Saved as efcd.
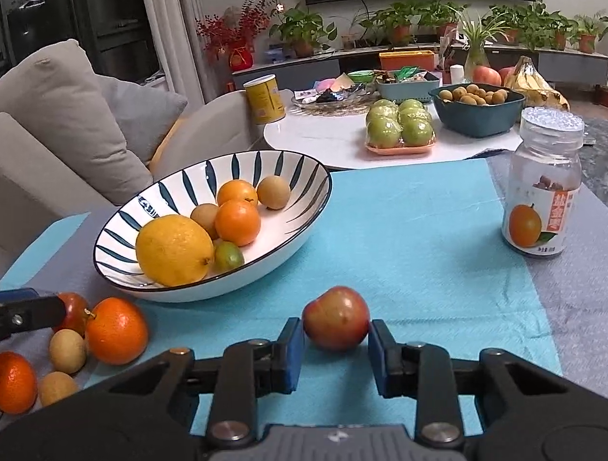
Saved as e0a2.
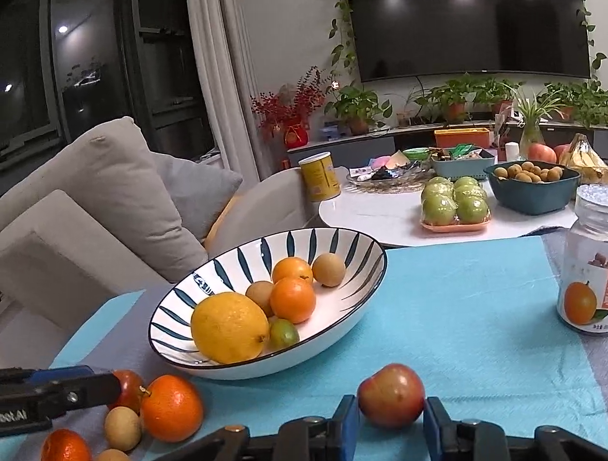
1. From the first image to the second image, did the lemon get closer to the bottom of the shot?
Yes
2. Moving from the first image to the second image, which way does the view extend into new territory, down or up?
Up
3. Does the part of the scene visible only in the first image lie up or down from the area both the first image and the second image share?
Down
